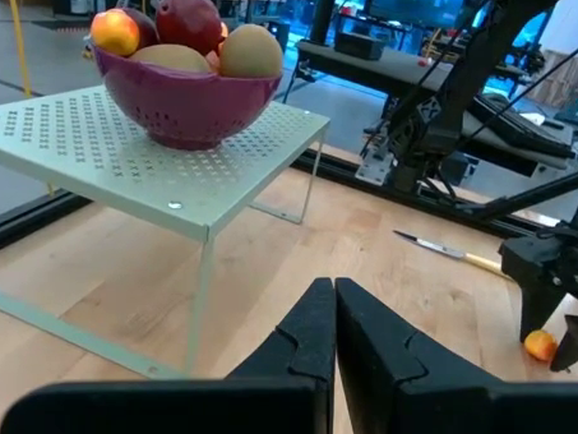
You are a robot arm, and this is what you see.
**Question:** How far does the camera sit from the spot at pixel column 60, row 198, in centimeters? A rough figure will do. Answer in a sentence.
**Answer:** Along the camera's viewing axis, the spot at pixel column 60, row 198 is 49 centimeters out.

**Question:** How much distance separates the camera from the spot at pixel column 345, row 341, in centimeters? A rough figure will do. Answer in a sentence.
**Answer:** From where the picture was taken, the spot at pixel column 345, row 341 is about 9 centimeters away.

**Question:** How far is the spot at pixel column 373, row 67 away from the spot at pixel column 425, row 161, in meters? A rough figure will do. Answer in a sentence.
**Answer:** The distance of the spot at pixel column 373, row 67 from the spot at pixel column 425, row 161 is about 0.51 meters.

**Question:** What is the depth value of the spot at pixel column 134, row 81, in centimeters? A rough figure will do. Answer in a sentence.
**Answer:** The estimated depth of the spot at pixel column 134, row 81 from the camera is 28 centimeters.

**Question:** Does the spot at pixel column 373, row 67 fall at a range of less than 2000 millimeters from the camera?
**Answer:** yes

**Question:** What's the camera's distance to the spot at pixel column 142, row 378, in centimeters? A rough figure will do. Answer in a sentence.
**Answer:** Looking through the camera, the spot at pixel column 142, row 378 is about 32 centimeters away.

